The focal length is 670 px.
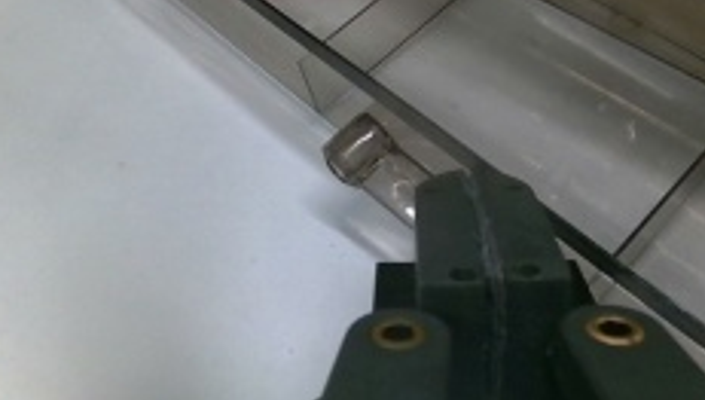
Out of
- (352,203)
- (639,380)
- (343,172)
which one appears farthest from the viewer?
(352,203)

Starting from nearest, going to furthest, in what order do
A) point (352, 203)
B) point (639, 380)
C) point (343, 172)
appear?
1. point (639, 380)
2. point (343, 172)
3. point (352, 203)

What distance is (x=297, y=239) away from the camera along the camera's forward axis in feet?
0.448

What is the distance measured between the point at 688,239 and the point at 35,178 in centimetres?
14.0

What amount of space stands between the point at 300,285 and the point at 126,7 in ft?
0.323

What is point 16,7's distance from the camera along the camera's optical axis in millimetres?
189

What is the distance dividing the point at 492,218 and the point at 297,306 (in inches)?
2.25

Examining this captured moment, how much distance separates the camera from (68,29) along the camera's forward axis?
181mm

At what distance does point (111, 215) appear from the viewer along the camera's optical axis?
0.147 metres

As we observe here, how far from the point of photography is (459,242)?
80mm

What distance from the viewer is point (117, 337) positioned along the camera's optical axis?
0.434 feet

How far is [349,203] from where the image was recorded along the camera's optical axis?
139 mm

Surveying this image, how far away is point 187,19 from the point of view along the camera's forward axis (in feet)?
0.576

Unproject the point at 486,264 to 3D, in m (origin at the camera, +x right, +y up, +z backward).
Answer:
(0.015, -0.007, -0.075)

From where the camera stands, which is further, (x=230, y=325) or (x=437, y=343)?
(x=230, y=325)

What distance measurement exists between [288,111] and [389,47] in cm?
2.9

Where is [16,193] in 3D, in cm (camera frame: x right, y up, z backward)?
(-7.4, 0.1, -15.5)

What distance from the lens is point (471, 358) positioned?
2.81 inches

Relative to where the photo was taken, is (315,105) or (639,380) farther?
(315,105)

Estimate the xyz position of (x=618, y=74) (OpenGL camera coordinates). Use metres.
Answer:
(0.060, 0.028, -0.144)

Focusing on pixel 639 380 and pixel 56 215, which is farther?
pixel 56 215
